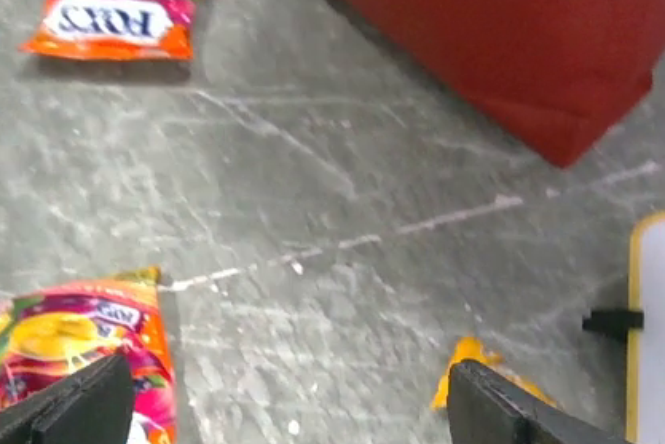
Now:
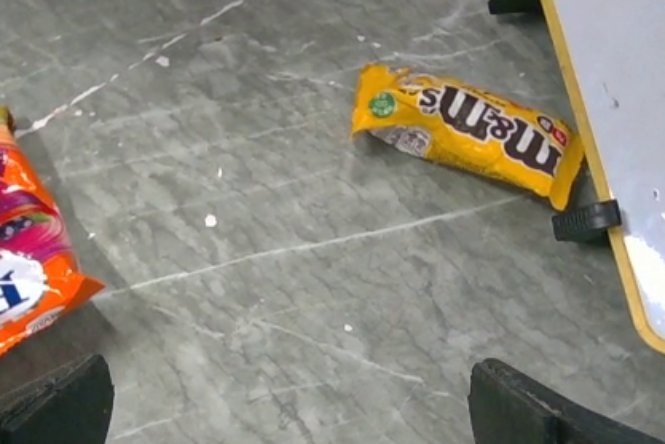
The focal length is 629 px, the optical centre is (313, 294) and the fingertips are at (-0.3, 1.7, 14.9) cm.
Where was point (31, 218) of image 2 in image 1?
[151, 379]
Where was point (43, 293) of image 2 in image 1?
out of view
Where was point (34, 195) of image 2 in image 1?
[158, 359]
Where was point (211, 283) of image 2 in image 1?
out of view
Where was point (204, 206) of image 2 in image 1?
[293, 413]
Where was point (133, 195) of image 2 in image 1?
[236, 380]
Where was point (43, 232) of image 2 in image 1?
[158, 399]
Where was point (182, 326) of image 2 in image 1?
out of view
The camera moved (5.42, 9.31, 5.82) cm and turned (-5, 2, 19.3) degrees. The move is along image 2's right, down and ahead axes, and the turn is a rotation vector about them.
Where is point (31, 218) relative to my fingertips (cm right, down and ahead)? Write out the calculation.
Match in image 1: (151, 379)
Lens distortion: small
Corrected for the turn = (151, 379) rotated by (5, -2, -19.3) degrees = (158, 377)
Disparity in y = 377 - 218 = 159 px
Pixels from centre = 377 - 294 = 83 px
Depth = (focal length * move down - pixels from centre * move ahead) / disparity = (629 * 9.31 - 83 * 5.82) / 159 = (5855.99 - 483.06) / 159 = 5372.93 / 159 = 33.8 cm
Right of the camera = (x - centre x) * depth / focal length = (31 - 313) * 33.8 / 629 = -15.2 cm
Down from the camera = (y - centre y) * depth / focal length = (218 - 294) * 33.8 / 629 = -4.1 cm
From the fingertips = (right, down, depth) - fingertips = (-15.2, -4.1, 33.8) - (-0.3, 1.7, 14.9) = (-14.9, -5.8, 18.9) cm
Would closing now pinch that exact spot? no
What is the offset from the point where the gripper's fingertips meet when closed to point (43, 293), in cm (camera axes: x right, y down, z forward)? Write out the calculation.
Match in image 1: out of view, so can't triangulate
Depth: about 30.8 cm
Right of the camera = (x - centre x) * depth / focal length = (43 - 313) * 30.8 / 629 = -13.2 cm
Down from the camera = (y - centre y) * depth / focal length = (293 - 294) * 30.8 / 629 = 0.0 cm
From the fingertips = (right, down, depth) - fingertips = (-13.2, 0.0, 30.8) - (-0.3, 1.7, 14.9) = (-12.9, -1.7, 15.9) cm
Would closing now pinch that exact spot? no
